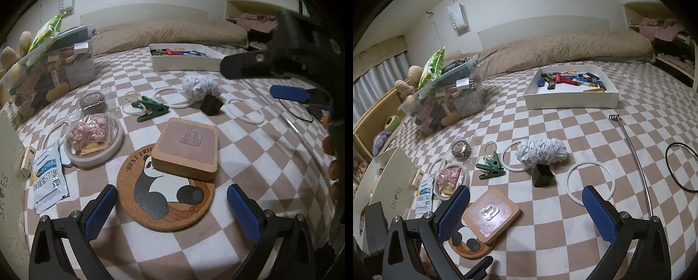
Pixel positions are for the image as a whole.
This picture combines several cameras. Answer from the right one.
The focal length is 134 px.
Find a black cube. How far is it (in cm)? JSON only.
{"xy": [543, 176], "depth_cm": 18.8}
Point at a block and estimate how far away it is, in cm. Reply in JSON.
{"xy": [491, 213], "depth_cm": 16.6}
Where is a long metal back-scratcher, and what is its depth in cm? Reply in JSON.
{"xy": [635, 155], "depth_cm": 17.7}
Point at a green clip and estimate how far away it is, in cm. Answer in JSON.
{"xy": [491, 170], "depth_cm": 22.9}
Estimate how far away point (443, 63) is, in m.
0.753
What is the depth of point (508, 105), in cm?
42.9
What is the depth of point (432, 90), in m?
0.355
